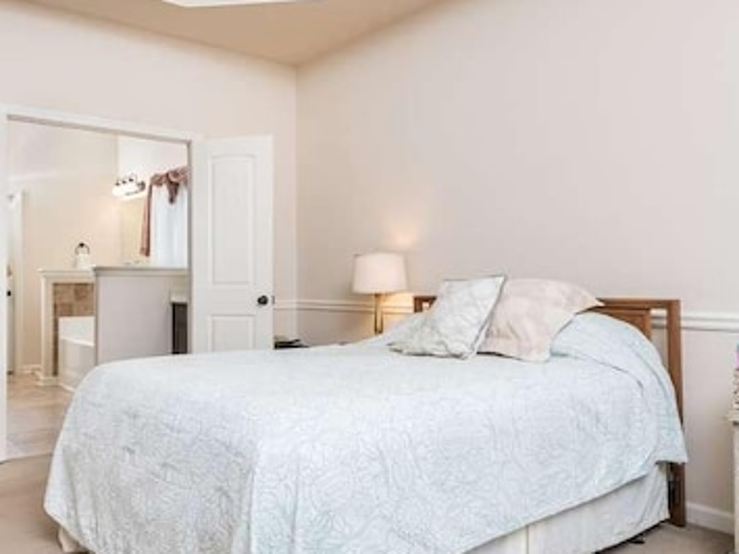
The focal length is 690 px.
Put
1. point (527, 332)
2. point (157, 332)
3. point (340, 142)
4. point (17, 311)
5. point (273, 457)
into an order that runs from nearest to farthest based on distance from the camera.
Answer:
1. point (273, 457)
2. point (527, 332)
3. point (340, 142)
4. point (157, 332)
5. point (17, 311)

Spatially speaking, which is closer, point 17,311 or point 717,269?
point 717,269

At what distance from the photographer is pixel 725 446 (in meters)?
2.92

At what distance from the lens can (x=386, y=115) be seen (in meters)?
4.52

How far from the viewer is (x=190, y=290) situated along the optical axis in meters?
4.62

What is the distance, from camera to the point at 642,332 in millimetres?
3008

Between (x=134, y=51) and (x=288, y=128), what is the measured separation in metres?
1.29

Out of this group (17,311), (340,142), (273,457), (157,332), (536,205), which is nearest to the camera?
(273,457)

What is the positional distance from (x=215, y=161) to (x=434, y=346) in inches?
97.7

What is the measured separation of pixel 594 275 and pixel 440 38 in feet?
5.73

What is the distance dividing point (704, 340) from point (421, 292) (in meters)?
1.70

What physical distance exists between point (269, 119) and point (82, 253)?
11.4 ft

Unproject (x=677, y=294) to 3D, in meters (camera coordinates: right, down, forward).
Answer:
(1.33, 0.08, 3.06)

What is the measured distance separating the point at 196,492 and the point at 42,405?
442 centimetres

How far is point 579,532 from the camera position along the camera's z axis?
2393 mm

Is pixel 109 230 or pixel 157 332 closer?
pixel 157 332

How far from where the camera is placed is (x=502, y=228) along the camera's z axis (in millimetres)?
3777

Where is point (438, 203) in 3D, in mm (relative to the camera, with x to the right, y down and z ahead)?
(405, -444, 4145)

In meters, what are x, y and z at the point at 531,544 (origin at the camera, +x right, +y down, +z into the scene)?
(0.51, 0.84, 2.20)

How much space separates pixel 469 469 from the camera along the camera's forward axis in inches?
76.7

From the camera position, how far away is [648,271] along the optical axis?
10.4ft

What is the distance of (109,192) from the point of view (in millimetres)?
7897

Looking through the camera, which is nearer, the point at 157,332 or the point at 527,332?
the point at 527,332
